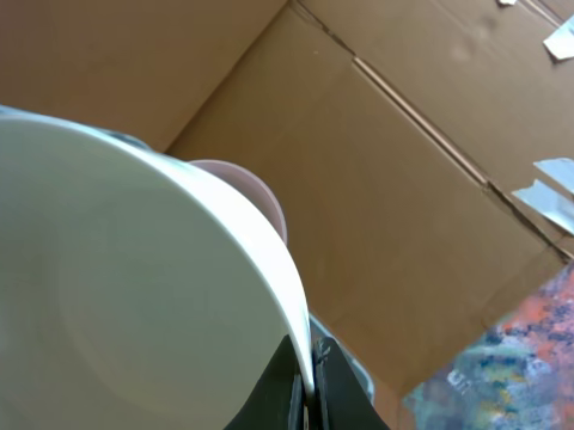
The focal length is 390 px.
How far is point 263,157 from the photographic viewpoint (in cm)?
89.0

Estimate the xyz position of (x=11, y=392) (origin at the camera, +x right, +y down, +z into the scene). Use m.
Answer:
(-0.085, 0.055, 0.124)

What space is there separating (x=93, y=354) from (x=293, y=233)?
747 millimetres

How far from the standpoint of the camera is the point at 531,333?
0.743m

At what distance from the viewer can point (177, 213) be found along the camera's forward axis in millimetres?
122

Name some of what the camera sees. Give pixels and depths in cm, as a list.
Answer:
- brown cardboard wall (404,179): 80.2 cm

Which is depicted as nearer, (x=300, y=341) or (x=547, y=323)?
(x=300, y=341)

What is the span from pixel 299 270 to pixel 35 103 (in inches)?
22.40

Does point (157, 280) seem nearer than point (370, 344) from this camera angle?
Yes

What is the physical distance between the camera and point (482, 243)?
0.759 metres

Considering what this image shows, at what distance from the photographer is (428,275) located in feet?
2.599

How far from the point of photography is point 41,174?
0.114 metres

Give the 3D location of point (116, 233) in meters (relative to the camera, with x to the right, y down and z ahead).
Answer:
(-0.055, 0.006, 0.128)

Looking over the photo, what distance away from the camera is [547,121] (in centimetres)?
72.2

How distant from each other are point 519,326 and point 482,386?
0.147m

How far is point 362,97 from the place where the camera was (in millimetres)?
825

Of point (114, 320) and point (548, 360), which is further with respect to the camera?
point (548, 360)

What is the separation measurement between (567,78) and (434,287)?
482 mm
